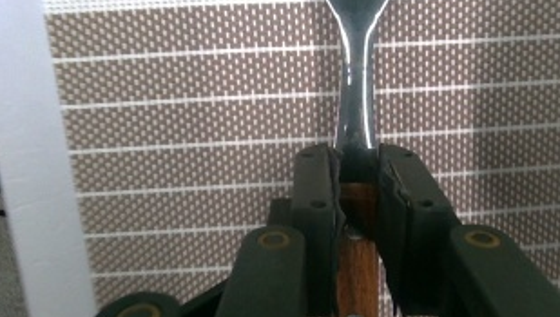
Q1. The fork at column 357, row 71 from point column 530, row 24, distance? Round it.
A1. 2 inches

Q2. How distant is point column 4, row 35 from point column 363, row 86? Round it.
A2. 4 inches

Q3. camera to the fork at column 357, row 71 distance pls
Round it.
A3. 4 inches

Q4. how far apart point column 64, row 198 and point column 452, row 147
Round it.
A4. 5 inches

